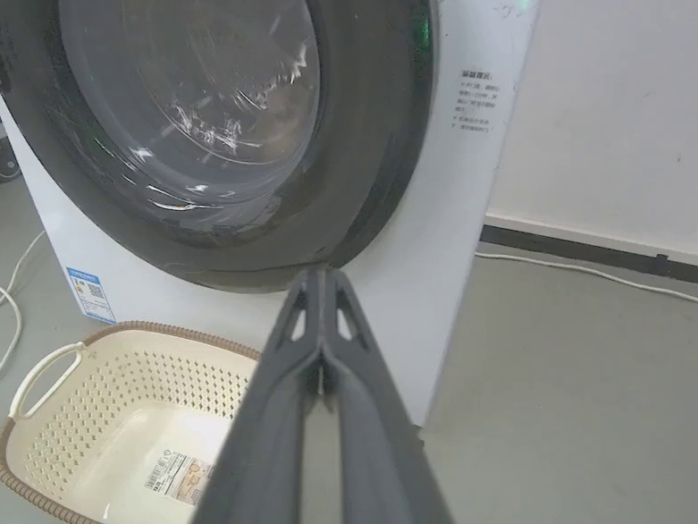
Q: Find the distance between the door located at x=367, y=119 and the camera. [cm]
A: 34.4 centimeters
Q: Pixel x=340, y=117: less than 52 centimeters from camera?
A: yes
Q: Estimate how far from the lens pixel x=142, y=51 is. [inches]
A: 17.8 inches
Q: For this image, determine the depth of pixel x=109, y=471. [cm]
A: 55.7 centimeters
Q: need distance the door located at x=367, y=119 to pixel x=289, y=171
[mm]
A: 131 millimeters
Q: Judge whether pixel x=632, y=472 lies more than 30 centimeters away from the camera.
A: yes
